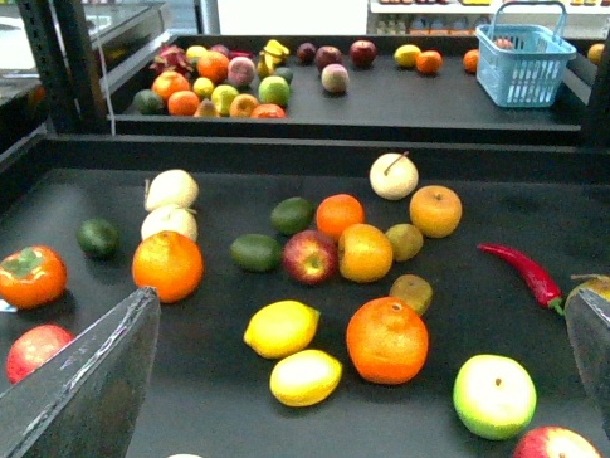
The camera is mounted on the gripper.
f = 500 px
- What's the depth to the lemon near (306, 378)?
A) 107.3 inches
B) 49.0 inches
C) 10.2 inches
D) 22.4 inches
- D
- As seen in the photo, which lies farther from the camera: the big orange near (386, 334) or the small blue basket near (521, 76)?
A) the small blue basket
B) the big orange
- A
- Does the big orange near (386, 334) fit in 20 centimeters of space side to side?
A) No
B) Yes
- B
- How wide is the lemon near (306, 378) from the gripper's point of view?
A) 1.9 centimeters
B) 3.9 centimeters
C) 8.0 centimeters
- C
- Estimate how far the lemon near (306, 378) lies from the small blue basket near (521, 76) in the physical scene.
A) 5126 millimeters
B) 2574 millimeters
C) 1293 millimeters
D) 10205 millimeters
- C
